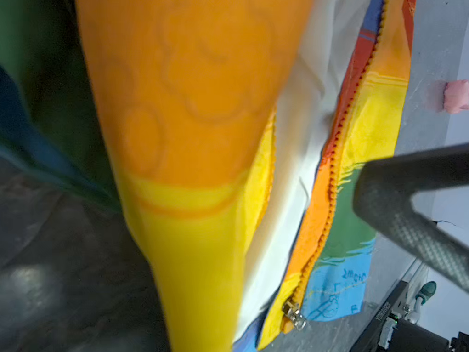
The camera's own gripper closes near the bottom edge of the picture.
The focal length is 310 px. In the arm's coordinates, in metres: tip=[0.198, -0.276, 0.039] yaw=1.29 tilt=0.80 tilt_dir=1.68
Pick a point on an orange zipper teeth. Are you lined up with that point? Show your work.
Orange zipper teeth: at (299, 293)
Going straight down, the gripper lands at: (138, 300)
Offset right in the picture ≈ 0.105 m
Offset up in the picture ≈ -0.039 m, ignoring height (the point only appears above the landing spot because of the viewpoint)
Picture right, in the arm's axes = (cos(yaw), sin(yaw)) = (cos(1.29), sin(1.29)) = (0.277, 0.961)
Picture up, in the arm's axes = (-sin(yaw), cos(yaw)) = (-0.961, 0.277)
Move = offset right × picture right + offset up × picture up = 0.105 × (0.277, 0.961) + (-0.039) × (-0.961, 0.277) = (0.067, 0.090) m
Goal = tip + move = (0.198, -0.276) + (0.067, 0.090) = (0.265, -0.186) m
Distance to move = √(0.067² + 0.090²) = 0.112 m
Lined up (within 0.02 m)? 0.112 ≥ 0.02, so no
